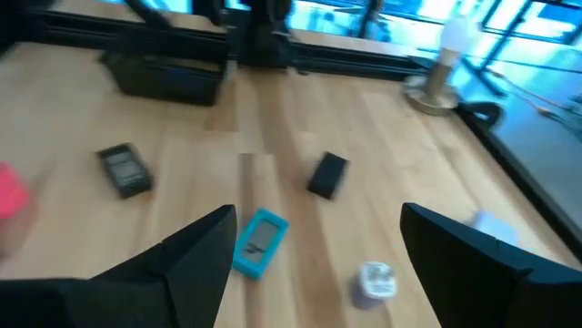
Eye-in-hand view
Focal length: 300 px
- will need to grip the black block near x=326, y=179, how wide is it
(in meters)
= 0.032
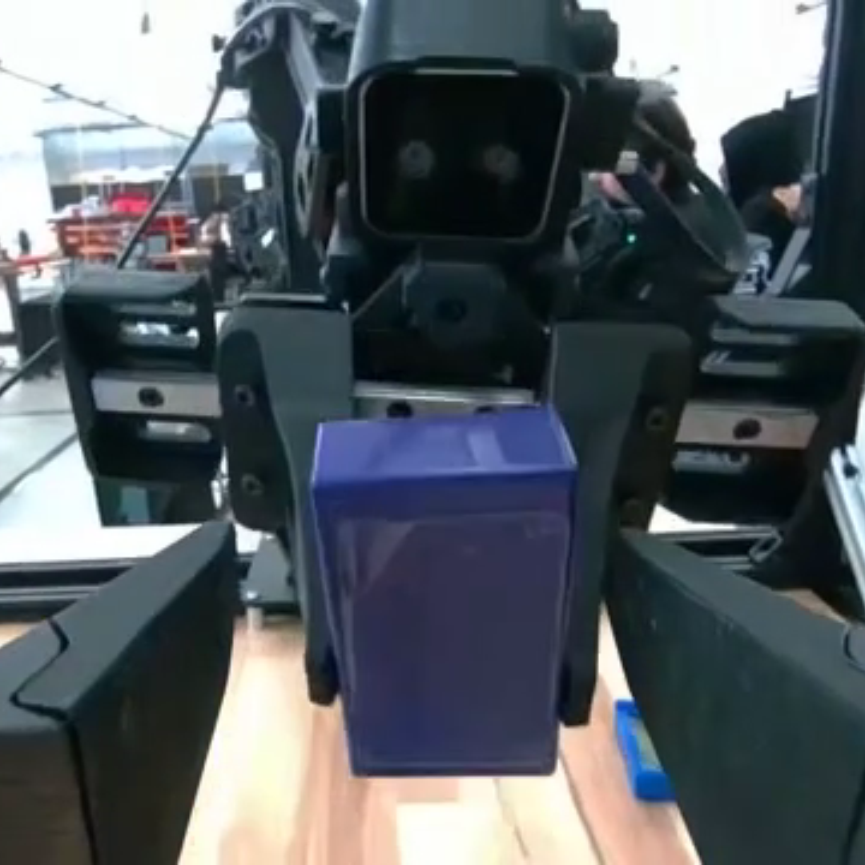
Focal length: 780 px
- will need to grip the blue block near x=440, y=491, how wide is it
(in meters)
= 0.034
